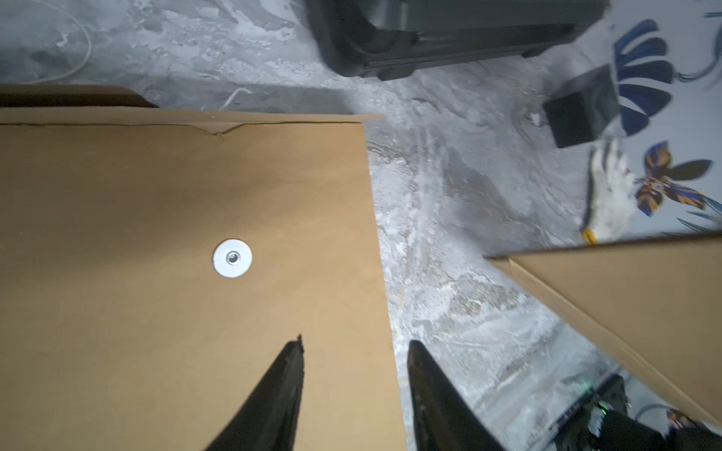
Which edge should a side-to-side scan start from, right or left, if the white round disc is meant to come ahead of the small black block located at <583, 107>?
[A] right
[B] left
B
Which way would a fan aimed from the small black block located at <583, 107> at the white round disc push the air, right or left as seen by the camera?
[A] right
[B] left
B
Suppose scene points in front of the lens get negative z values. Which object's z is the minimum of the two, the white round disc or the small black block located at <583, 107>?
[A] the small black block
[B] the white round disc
A
